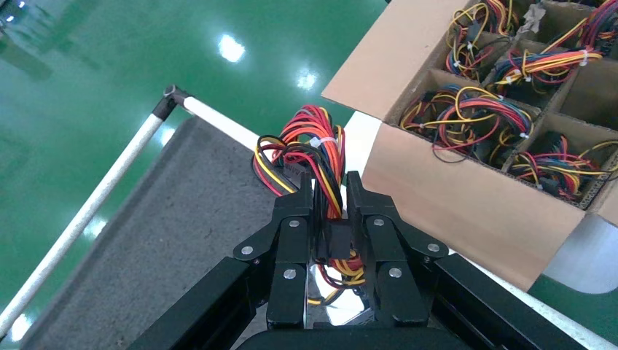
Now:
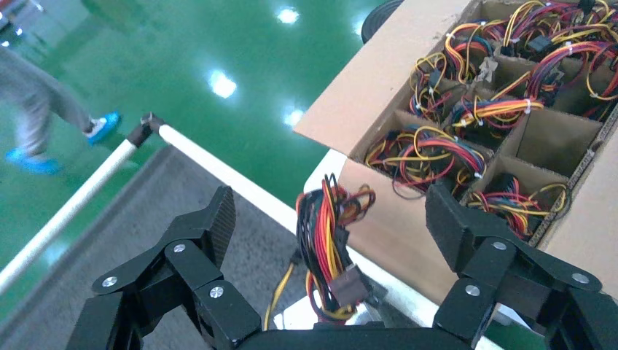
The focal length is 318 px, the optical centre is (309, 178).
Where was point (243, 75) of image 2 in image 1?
[252, 38]
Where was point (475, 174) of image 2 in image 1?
[521, 134]
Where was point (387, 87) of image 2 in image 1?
[421, 44]
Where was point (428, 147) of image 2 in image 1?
[468, 108]
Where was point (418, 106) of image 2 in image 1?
[457, 64]
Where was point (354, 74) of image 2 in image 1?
[384, 32]
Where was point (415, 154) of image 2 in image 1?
[457, 116]
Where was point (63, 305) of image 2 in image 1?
[111, 274]
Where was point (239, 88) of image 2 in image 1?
[250, 52]
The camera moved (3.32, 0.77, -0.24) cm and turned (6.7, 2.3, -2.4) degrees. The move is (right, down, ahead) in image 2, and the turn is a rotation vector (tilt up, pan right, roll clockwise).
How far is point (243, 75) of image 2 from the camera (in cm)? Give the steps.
Match in image 1: (252, 38)
Lens distortion: small
With the camera's turn undone = (252, 38) rotated by (-6.7, -2.3, 2.4) degrees = (246, 77)
Parallax in x = 246 − 243 = 3 px, too small to triangulate
Estimated depth ≈ 192.8 cm
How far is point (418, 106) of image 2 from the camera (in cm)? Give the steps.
Match in image 1: (457, 64)
Lens distortion: small
With the camera's turn undone = (457, 64) rotated by (-6.7, -2.3, 2.4) degrees = (441, 112)
Parallax in x = 441 − 418 = 23 px
Pixels from centre = 441 − 309 = 132 px
Depth = (focal length × move right − pixels from centre × move ahead) / parallax = (318 × 3.32 − 132 × (-0.24)) / 23 = (1055.76 − (-31.68)) / 23 = 1087.44 / 23 = 47.3 cm
